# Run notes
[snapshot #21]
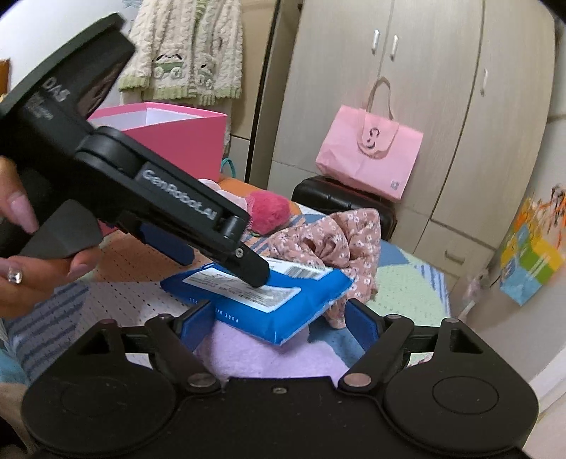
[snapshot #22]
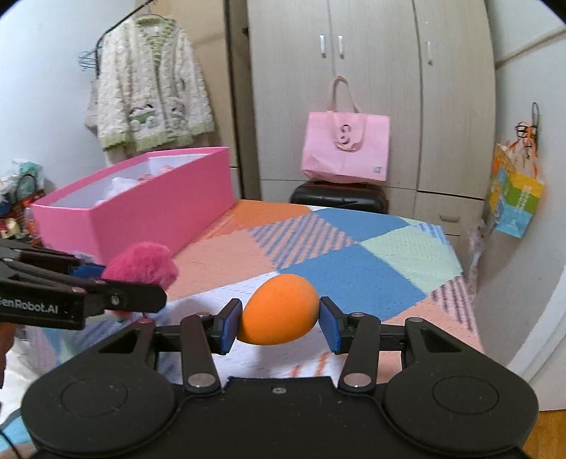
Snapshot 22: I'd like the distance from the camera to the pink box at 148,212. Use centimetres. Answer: 27.6 cm
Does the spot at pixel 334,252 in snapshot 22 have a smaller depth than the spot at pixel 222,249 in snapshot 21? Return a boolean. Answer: false
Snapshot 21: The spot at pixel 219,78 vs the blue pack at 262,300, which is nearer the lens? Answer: the blue pack at 262,300
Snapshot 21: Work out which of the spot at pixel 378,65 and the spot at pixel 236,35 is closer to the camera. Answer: the spot at pixel 378,65
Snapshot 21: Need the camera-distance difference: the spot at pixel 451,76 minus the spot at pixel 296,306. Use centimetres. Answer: 50.6 cm
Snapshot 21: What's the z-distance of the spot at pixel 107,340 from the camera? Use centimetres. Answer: 6.8 cm
